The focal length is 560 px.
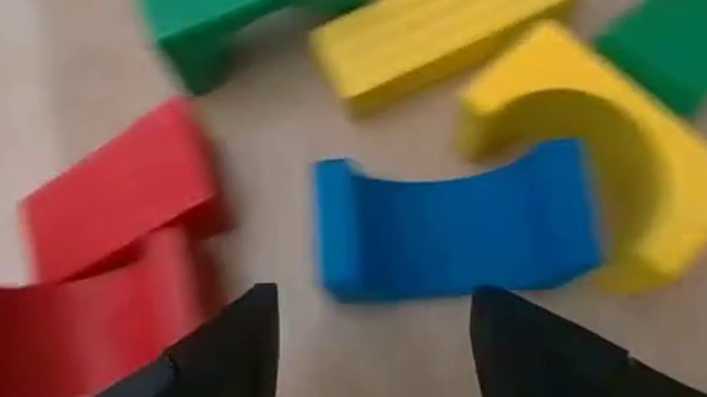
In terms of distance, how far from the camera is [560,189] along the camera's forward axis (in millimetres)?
124

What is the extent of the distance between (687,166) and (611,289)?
36 mm

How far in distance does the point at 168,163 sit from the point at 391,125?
6.3 centimetres

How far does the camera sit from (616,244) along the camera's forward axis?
5.20 inches

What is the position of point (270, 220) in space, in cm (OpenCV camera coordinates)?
(-2.3, 0.6, 15.4)

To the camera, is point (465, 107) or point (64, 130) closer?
point (465, 107)

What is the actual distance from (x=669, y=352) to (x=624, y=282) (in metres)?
0.024

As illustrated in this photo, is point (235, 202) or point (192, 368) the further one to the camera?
point (235, 202)

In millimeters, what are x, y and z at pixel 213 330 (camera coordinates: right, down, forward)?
(-21, 20, 81)

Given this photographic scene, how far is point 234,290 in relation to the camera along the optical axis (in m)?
0.149

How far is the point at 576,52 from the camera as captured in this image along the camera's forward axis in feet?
0.441

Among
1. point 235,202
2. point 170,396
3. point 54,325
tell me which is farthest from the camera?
point 235,202

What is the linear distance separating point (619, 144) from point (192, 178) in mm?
101

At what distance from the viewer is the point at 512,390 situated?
0.089 meters

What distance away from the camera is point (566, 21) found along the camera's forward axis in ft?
0.545

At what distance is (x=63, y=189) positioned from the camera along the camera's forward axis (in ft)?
0.490

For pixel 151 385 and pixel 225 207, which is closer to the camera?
pixel 151 385

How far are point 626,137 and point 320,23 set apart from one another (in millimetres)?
91

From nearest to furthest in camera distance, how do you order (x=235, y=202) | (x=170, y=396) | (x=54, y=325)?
(x=170, y=396) → (x=54, y=325) → (x=235, y=202)

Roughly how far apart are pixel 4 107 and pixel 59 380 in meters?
0.090

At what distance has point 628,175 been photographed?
0.439 feet

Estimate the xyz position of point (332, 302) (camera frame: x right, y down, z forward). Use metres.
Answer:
(-0.006, 0.028, 0.147)

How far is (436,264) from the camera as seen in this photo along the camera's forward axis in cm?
13.8
